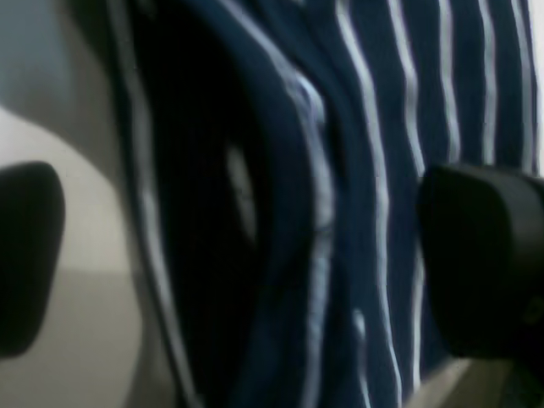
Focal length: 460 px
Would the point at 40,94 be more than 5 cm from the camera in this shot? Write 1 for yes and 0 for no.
1
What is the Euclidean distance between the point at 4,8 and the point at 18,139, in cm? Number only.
3.1
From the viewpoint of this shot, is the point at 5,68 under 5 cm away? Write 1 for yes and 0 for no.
0
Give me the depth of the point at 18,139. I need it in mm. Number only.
105
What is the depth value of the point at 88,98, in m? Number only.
0.116
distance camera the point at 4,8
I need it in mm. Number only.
105
